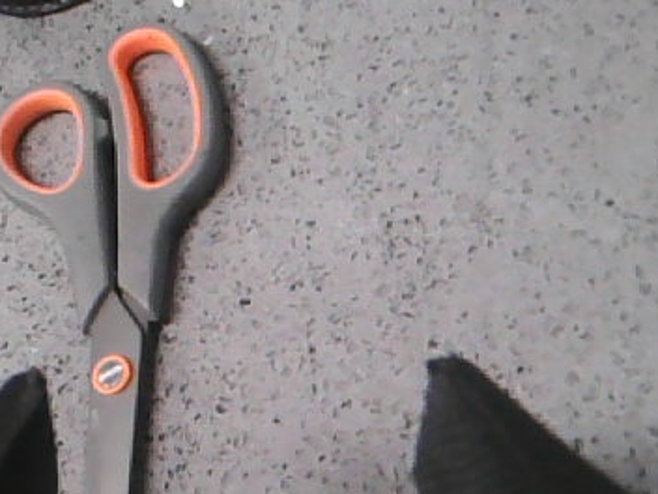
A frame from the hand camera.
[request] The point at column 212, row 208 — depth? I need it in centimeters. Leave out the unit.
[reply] 26.7
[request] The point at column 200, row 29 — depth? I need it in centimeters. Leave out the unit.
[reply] 30.3
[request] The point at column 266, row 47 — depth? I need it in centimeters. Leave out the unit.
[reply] 29.2
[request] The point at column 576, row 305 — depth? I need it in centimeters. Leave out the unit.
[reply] 22.9
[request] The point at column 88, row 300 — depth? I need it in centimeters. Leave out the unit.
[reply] 25.1
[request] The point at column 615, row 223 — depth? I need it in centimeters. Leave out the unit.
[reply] 23.7
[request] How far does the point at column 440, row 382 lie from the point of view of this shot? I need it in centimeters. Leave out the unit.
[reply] 10.9
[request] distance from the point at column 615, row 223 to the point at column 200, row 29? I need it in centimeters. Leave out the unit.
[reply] 14.8
